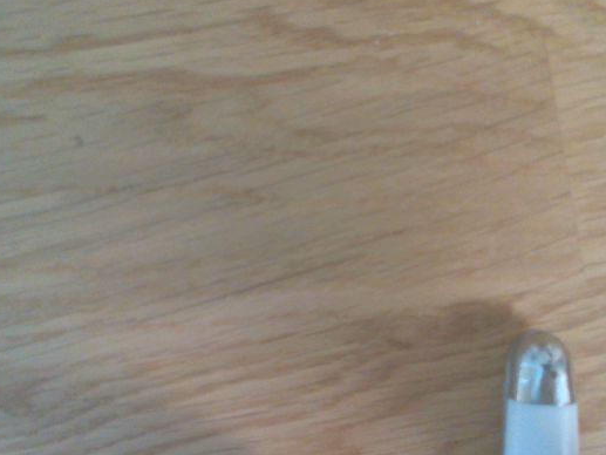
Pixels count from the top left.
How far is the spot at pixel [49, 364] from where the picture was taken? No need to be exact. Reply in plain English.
Around 14cm.
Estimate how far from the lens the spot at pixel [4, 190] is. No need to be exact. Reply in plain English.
Looks like 14cm.
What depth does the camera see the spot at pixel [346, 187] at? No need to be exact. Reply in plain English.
It's 15cm away.
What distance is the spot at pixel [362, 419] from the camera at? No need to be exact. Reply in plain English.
That's 15cm.
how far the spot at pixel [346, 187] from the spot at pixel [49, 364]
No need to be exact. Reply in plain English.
They're about 7cm apart.
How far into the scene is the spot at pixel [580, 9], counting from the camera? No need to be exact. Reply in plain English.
The depth is 15cm.
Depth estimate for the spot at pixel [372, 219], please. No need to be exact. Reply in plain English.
Maybe 15cm.
